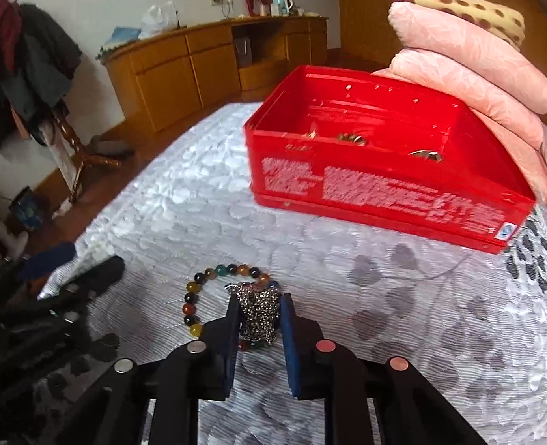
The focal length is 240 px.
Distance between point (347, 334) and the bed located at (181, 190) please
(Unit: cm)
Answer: ~18.8cm
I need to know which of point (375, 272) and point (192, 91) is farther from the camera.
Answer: Point (192, 91)
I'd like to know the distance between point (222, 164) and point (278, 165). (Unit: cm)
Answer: ~10.2cm
